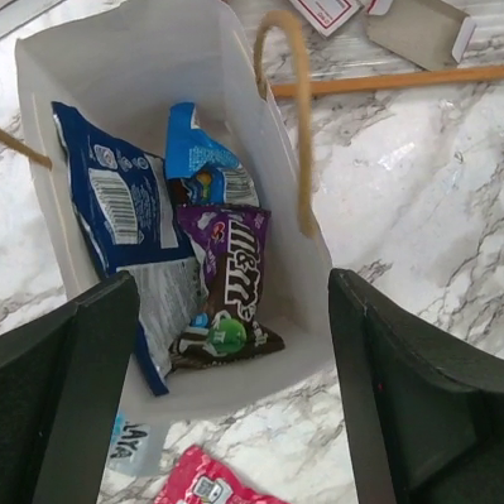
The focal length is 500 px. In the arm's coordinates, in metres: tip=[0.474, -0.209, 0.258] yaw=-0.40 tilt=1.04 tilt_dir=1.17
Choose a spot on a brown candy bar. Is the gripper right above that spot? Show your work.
Brown candy bar: pixel (230, 268)
Spot straight below the gripper: (241, 291)
Gap right in the picture ≈ -0.006 m
Gap up in the picture ≈ 0.013 m
Picture right, in the arm's axes = (cos(yaw), sin(yaw)) = (cos(-0.40), sin(-0.40)) = (0.921, -0.389)
Picture up, in the arm's axes = (-sin(yaw), cos(yaw)) = (0.389, 0.921)
Move = gap right * picture right + gap up * picture up = -0.006 * (0.921, -0.389) + 0.013 * (0.389, 0.921) = (0.000, 0.014) m
Target = tip + move = (0.474, -0.209) + (0.000, 0.014) = (0.474, -0.195) m
Length of the move = sqrt(0.000^2 + 0.014^2) = 0.014 m
Lined up (within 0.02 m)? 0.014 < 0.02, so yes
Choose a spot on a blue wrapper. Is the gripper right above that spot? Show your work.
Blue wrapper: pixel (200, 152)
Spot straight below the gripper: (241, 291)
Gap right in the picture ≈ -0.024 m
Gap up in the picture ≈ 0.080 m
Picture right, in the arm's axes = (cos(yaw), sin(yaw)) = (cos(-0.40), sin(-0.40)) = (0.921, -0.389)
Picture up, in the arm's axes = (-sin(yaw), cos(yaw)) = (0.389, 0.921)
Move = gap right * picture right + gap up * picture up = -0.024 * (0.921, -0.389) + 0.080 * (0.389, 0.921) = (0.009, 0.083) m
Target = tip + move = (0.474, -0.209) + (0.009, 0.083) = (0.483, -0.126) m
Length of the move = sqrt(0.009^2 + 0.083^2) = 0.083 m
Lined up (within 0.02 m)? 0.083 >= 0.02, so no
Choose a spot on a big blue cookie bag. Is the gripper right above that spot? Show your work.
Big blue cookie bag: pixel (106, 202)
Spot straight below the gripper: (241, 291)
Gap right in the picture ≈ -0.062 m
Gap up in the picture ≈ 0.040 m
Picture right, in the arm's axes = (cos(yaw), sin(yaw)) = (cos(-0.40), sin(-0.40)) = (0.921, -0.389)
Picture up, in the arm's axes = (-sin(yaw), cos(yaw)) = (0.389, 0.921)
Move = gap right * picture right + gap up * picture up = -0.062 * (0.921, -0.389) + 0.040 * (0.389, 0.921) = (-0.042, 0.061) m
Target = tip + move = (0.474, -0.209) + (-0.042, 0.061) = (0.432, -0.148) m
Length of the move = sqrt((-0.042)^2 + 0.061^2) = 0.074 m
Lined up (within 0.02 m)? 0.074 >= 0.02, so no
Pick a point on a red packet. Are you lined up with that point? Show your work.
Red packet: pixel (220, 493)
Spot straight below the gripper: (241, 291)
Gap right in the picture ≈ -0.018 m
Gap up in the picture ≈ -0.143 m
Picture right, in the arm's axes = (cos(yaw), sin(yaw)) = (cos(-0.40), sin(-0.40)) = (0.921, -0.389)
Picture up, in the arm's axes = (-sin(yaw), cos(yaw)) = (0.389, 0.921)
Move = gap right * picture right + gap up * picture up = -0.018 * (0.921, -0.389) + (-0.143) * (0.389, 0.921) = (-0.072, -0.125) m
Target = tip + move = (0.474, -0.209) + (-0.072, -0.125) = (0.402, -0.334) m
Length of the move = sqrt((-0.072)^2 + (-0.125)^2) = 0.144 m
Lined up (within 0.02 m)? 0.144 >= 0.02, so no
